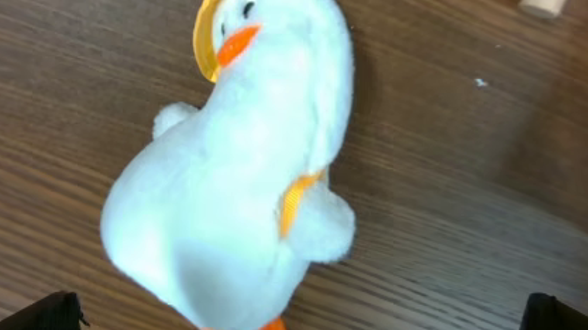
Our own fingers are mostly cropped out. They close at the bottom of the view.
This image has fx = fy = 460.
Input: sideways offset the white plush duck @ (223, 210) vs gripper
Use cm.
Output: 2.3 to the left
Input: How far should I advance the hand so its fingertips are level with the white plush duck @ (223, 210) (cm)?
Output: 4.3
